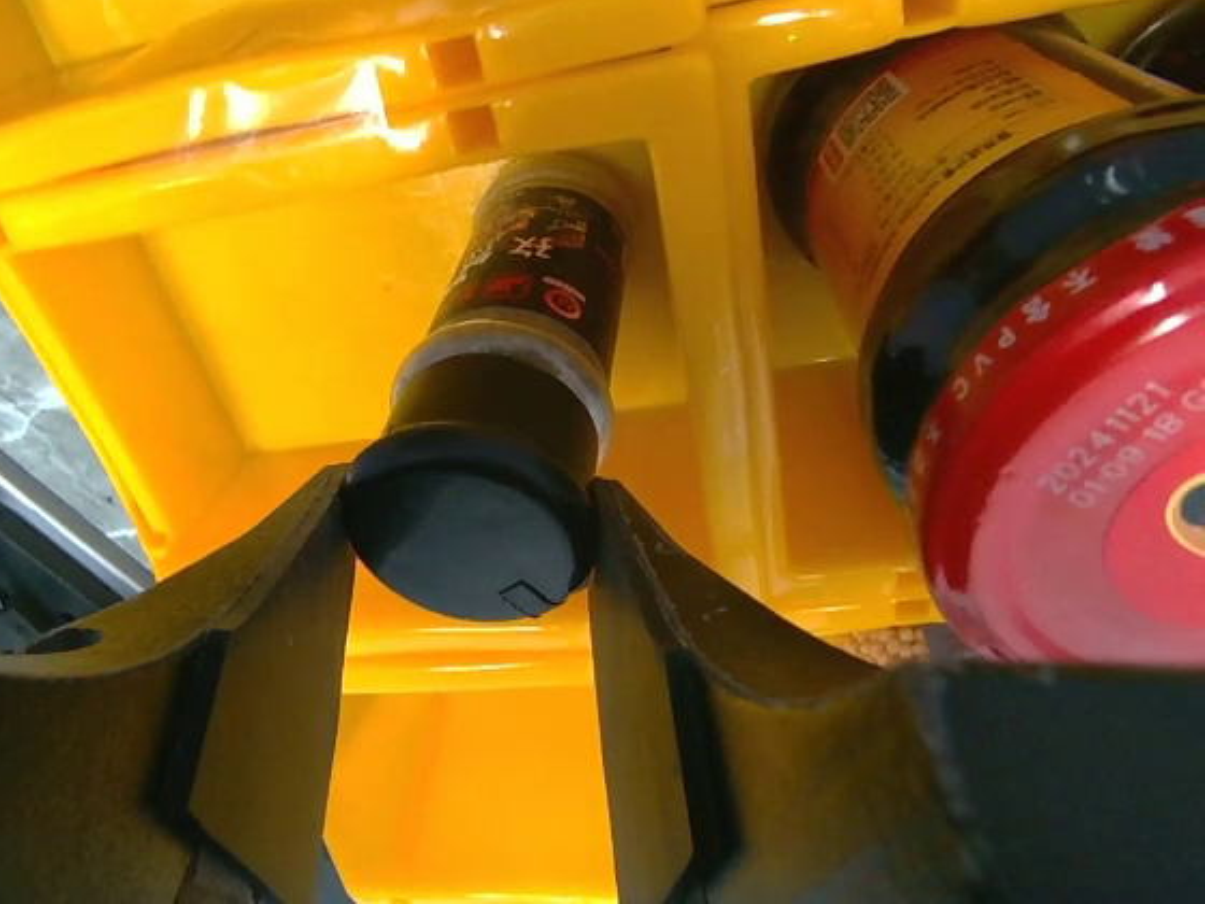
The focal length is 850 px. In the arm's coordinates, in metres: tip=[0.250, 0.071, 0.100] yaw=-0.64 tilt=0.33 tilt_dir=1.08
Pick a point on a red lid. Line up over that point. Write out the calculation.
Red lid: at (1059, 453)
Going straight down, the gripper lands at: (480, 493)
Gap right in the image ≈ 0.062 m
Gap up in the image ≈ 0.046 m
Image right, in the arm's axes = (cos(yaw), sin(yaw)) = (cos(-0.64), sin(-0.64)) = (0.802, -0.597)
Image up, in the arm's axes = (-sin(yaw), cos(yaw)) = (0.597, 0.802)
Move = gap right * image right + gap up * image up = 0.062 * (0.802, -0.597) + 0.046 * (0.597, 0.802) = (0.077, 0.000) m
New position = tip + move = (0.250, 0.071) + (0.077, 0.000) = (0.327, 0.071) m
Distance to move = sqrt(0.077^2 + 0.000^2) = 0.077 m
Lined up before the move (within 0.02 m)? 0.077 >= 0.02, so no
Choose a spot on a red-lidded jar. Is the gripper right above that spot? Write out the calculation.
Red-lidded jar: at (993, 188)
Going straight down, the gripper lands at: (480, 493)
Gap right in the image ≈ 0.063 m
Gap up in the image ≈ 0.063 m
Image right, in the arm's axes = (cos(yaw), sin(yaw)) = (cos(-0.64), sin(-0.64)) = (0.802, -0.597)
Image up, in the arm's axes = (-sin(yaw), cos(yaw)) = (0.597, 0.802)
Move = gap right * image right + gap up * image up = 0.063 * (0.802, -0.597) + 0.063 * (0.597, 0.802) = (0.088, 0.013) m
New position = tip + move = (0.250, 0.071) + (0.088, 0.013) = (0.338, 0.084) m
Distance to move = sqrt(0.088^2 + 0.013^2) = 0.089 m
Lined up (within 0.02 m)? 0.089 >= 0.02, so no
